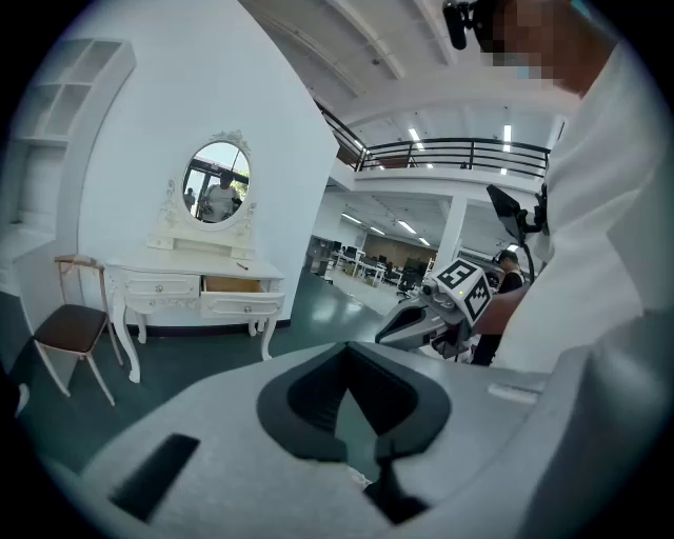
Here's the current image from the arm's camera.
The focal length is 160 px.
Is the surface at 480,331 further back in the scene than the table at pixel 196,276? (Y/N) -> N
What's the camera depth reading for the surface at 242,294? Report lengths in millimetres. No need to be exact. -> 695
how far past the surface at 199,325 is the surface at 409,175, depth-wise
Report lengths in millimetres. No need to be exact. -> 1899
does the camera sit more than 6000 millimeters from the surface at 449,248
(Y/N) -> N
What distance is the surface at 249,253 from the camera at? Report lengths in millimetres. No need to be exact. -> 1142
